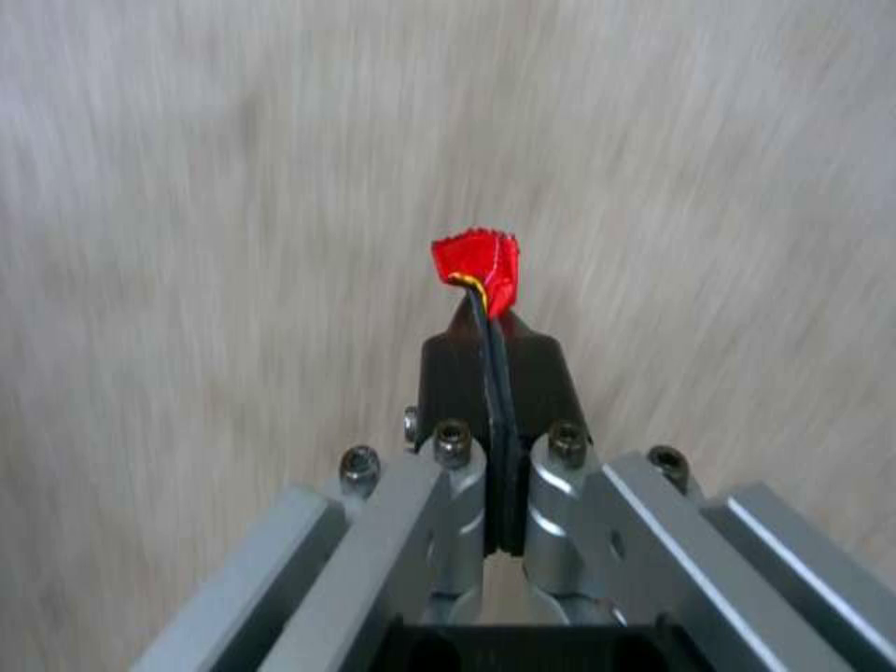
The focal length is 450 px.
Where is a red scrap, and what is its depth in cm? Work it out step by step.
Position in the image: (479, 264)
Edge pixels: (437, 272), (518, 275)
Size in pixels = √((518 - 437)² + (275 - 272)²) = 81 px
Real size ≈ 2.4 cm
Distance from the camera = focal length × real size / size in pixels = 450 × 2.4 / 81 = 13.3 cm
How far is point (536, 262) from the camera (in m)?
0.176
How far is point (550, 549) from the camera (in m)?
0.096
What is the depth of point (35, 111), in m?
0.191
